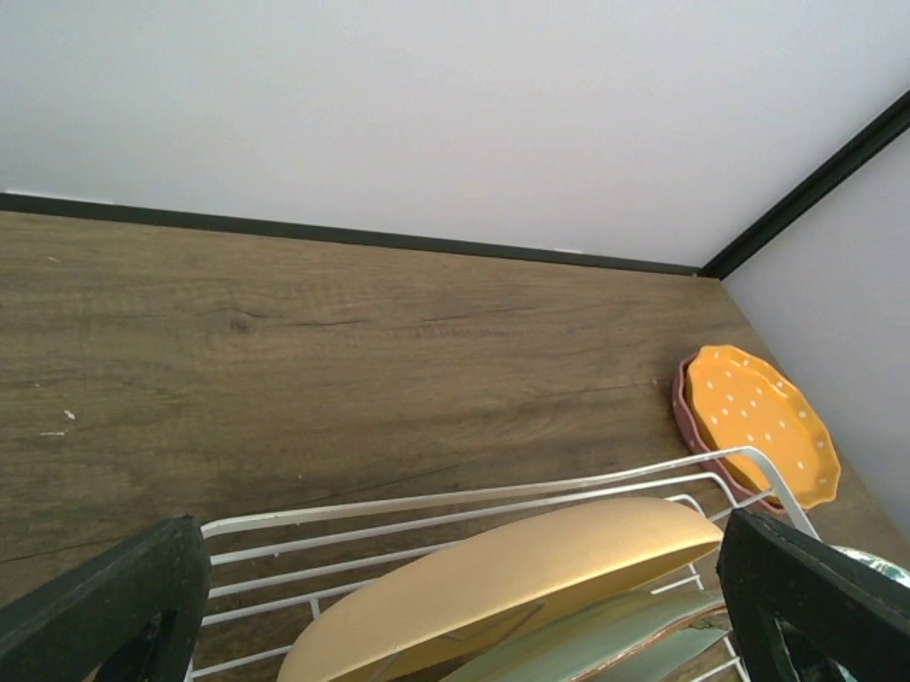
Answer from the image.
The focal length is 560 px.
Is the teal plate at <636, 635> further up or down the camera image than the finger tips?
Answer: Down.
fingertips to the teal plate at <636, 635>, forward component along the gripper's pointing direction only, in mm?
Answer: Roughly 39 millimeters.
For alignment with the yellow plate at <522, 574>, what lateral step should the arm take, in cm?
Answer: Right: 1.8 centimeters.
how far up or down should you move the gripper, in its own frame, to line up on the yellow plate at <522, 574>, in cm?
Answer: Down: 6.0 centimeters.
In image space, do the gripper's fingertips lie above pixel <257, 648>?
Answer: Yes.
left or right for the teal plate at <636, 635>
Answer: Right.
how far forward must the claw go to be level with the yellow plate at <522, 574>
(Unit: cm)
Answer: Roughly 5.0 centimeters.
